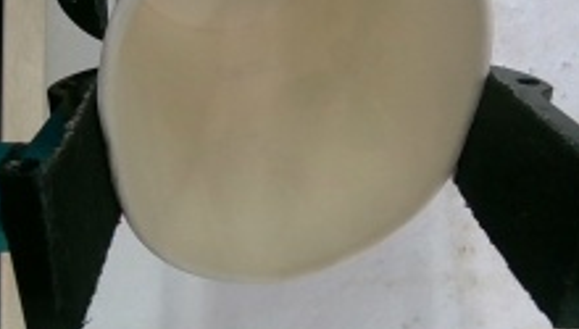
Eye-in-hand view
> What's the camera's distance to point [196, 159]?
0.105 m
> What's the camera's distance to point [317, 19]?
0.130 m
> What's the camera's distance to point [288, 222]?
0.104 m
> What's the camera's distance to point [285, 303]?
0.197 m
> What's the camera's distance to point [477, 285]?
0.211 m
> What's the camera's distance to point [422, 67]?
0.102 m
